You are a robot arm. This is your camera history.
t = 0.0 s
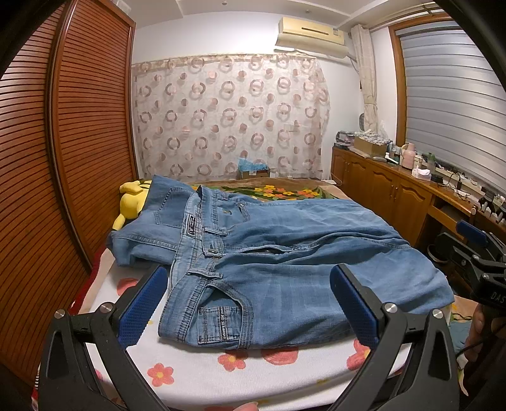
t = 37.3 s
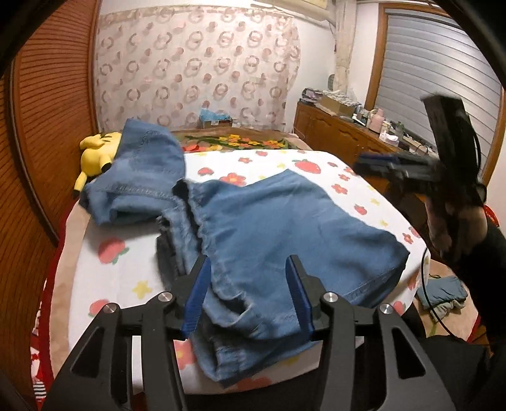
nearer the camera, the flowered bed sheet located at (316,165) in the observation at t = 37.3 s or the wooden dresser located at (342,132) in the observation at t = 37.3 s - The flowered bed sheet
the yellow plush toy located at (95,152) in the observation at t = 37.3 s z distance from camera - 61.1 cm
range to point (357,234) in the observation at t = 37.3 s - 22.3 cm
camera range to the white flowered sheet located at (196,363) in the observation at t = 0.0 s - 16.2 cm
